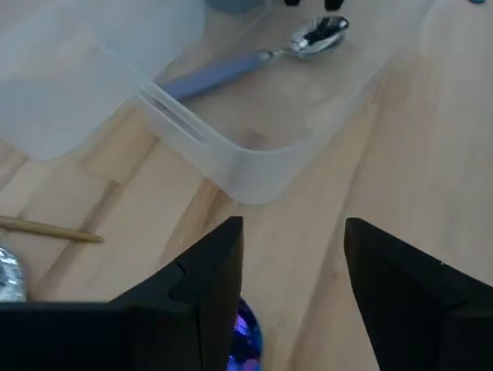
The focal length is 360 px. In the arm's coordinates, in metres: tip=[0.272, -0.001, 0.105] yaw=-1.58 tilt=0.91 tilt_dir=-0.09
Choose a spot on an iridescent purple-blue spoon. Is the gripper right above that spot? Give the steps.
Iridescent purple-blue spoon: pixel (243, 332)
Where the gripper would land: (265, 311)
Error right in the image: about -0.013 m
Error up in the image: about -0.013 m
Image right, in the arm's axes = (cos(yaw), sin(yaw)) = (cos(-1.58), sin(-1.58)) = (-0.009, -1.000)
Image up, in the arm's axes = (-sin(yaw), cos(yaw)) = (1.000, -0.009)
Move = error right * image right + error up * image up = -0.013 * (-0.009, -1.000) + (-0.013) * (1.000, -0.009) = (-0.013, 0.013) m
Goal = tip + move = (0.272, -0.001) + (-0.013, 0.013) = (0.259, 0.012) m
Distance to move = sqrt((-0.013)^2 + 0.013^2) = 0.018 m
Lined up (within 0.02 m)? 0.018 < 0.02, so yes
